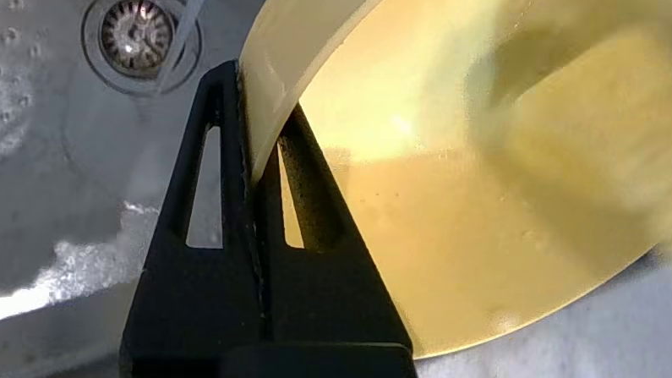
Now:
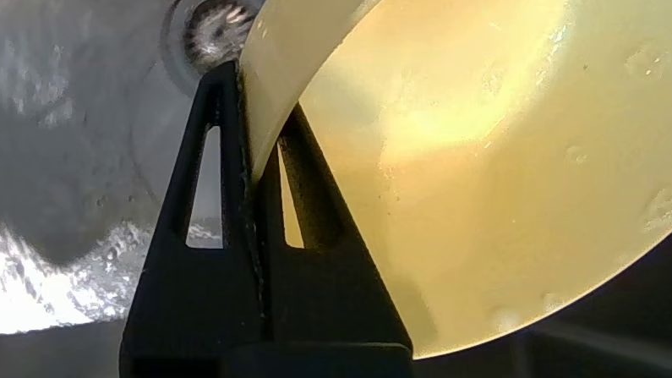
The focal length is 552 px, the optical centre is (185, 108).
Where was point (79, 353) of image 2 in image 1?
[44, 334]
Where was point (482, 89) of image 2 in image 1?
hidden
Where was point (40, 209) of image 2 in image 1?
out of view
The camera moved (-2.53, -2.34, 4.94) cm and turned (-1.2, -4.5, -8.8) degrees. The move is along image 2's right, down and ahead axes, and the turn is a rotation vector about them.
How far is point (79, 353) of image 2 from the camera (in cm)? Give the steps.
In image 1: (44, 334)
Lens distortion: small
Without the rotation = (44, 334) rotated by (1.2, 4.5, 8.8) degrees = (59, 296)
Shift in y = 296 - 353 = -57 px
Pixels from centre = 296 - 108 = 188 px
Depth = (focal length × move down - pixels from centre × move ahead) / shift = (552 × (-2.34) - 188 × 4.94) / (-57) = (-1291.68 - 928.72) / (-57) = -2220.4 / (-57) = 39.0 cm
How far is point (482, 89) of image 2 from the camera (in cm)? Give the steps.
In image 1: hidden, so can't triangulate
Depth ≈ 17.3 cm
